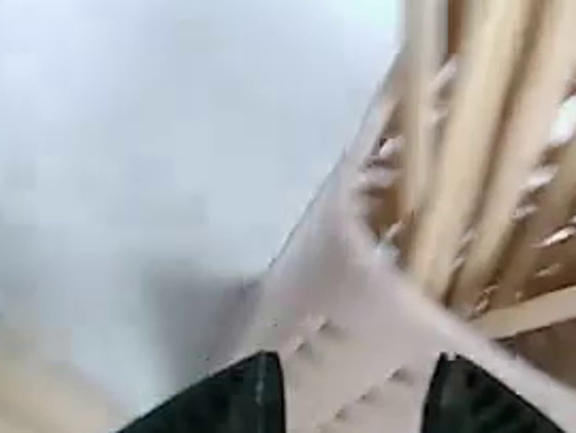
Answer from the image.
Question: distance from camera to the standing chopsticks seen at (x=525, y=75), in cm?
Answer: 18.0 cm, roughly.

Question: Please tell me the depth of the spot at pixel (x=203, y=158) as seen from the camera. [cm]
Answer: The spot at pixel (x=203, y=158) sits about 32.5 cm away.

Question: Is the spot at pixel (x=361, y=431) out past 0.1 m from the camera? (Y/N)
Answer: Y.

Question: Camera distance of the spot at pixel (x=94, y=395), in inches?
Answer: Roughly 11.0 in.

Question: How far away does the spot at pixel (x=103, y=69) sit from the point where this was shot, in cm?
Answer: 33.1 cm.

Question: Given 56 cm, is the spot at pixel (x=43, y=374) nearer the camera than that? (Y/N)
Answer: Y.

